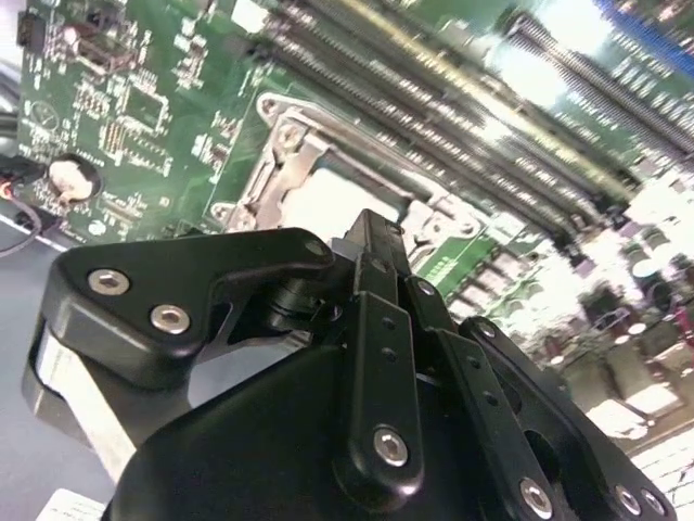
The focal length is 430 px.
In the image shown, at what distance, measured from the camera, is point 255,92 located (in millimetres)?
166

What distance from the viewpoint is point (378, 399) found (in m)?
0.070

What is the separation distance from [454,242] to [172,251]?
5.20 inches

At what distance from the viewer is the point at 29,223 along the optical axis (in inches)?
8.39

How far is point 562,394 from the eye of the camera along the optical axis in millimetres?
105

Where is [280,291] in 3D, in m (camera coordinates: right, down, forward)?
(-0.016, 0.008, 0.106)

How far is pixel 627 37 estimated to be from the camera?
13.6 centimetres

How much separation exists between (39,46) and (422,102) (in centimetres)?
15.3

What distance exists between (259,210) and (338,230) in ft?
0.119

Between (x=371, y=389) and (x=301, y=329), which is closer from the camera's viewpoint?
(x=371, y=389)

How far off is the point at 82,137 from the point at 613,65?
21.1 centimetres

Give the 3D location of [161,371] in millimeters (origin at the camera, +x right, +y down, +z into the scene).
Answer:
(-29, 18, 68)

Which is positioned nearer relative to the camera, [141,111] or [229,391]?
[229,391]

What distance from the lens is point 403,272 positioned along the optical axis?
136 mm

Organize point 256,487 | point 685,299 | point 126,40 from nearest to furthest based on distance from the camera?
point 256,487
point 126,40
point 685,299

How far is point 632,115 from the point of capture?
14.2cm

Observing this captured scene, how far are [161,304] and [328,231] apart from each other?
11.8 centimetres

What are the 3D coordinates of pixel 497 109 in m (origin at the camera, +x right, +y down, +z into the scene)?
(0.055, -0.054, 0.153)

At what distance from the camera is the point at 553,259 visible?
186mm

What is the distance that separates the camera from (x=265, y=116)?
169 mm

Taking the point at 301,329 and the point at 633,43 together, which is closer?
the point at 301,329

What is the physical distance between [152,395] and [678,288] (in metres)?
0.209

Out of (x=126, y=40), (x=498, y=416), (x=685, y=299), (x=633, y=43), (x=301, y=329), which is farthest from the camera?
(x=685, y=299)
